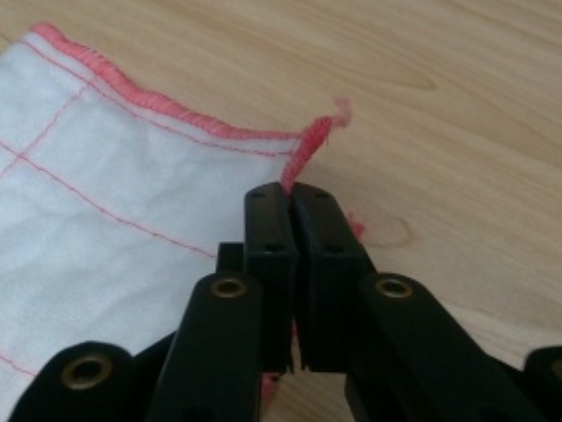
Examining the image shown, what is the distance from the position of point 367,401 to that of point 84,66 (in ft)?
0.50

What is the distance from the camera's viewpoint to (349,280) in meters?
0.08

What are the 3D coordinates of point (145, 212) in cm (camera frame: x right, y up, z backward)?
(-4.4, -0.1, -13.7)

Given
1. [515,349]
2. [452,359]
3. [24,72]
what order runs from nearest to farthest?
[452,359] < [515,349] < [24,72]

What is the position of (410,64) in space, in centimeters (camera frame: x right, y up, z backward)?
(5.1, 5.8, -17.4)

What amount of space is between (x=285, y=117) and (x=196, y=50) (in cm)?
4.8

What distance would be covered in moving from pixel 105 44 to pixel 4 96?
0.04m

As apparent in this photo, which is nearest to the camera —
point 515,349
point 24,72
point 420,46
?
point 515,349

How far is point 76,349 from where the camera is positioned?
6.0 cm

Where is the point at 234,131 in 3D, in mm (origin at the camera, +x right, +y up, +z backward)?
(-17, 28, -153)

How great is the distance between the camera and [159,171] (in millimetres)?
144

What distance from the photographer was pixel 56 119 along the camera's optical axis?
5.91 inches

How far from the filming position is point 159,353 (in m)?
0.07

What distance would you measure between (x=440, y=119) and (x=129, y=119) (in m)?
0.11

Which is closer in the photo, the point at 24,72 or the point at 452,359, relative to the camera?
the point at 452,359

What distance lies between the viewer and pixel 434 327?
64 mm

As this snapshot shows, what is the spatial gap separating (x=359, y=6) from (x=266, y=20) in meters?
0.04

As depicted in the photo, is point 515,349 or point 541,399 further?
point 515,349

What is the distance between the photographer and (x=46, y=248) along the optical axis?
12.9 centimetres

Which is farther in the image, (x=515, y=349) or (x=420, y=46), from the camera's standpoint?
(x=420, y=46)

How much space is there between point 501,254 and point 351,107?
71mm

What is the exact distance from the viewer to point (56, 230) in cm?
13.2

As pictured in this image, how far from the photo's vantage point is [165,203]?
139 mm
